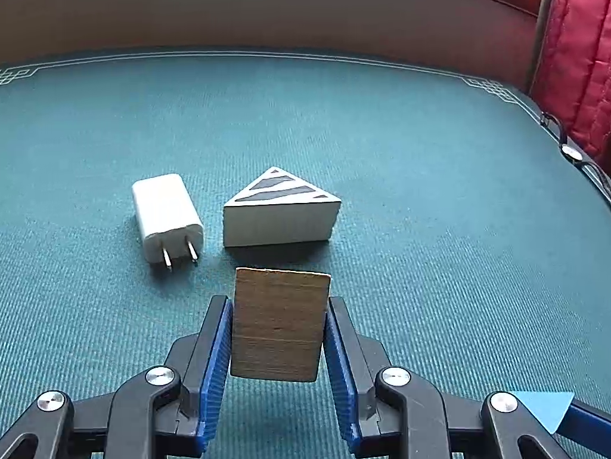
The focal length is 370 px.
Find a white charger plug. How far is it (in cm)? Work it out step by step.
Position in the image: (170, 224)
Edges: (138, 227), (197, 215)
Span in pixels = sqrt((197 - 138)^2 + (227 - 215)^2) = 60 px
Actual span: about 2.9 cm
Distance = focal length * actual span / span in pixels = 370 * 2.9 / 60 = 17.9 cm
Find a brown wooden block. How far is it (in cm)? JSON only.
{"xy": [279, 305], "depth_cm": 11.1}
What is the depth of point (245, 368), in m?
0.113
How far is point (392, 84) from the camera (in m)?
0.376
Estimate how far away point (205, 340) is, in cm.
9.5
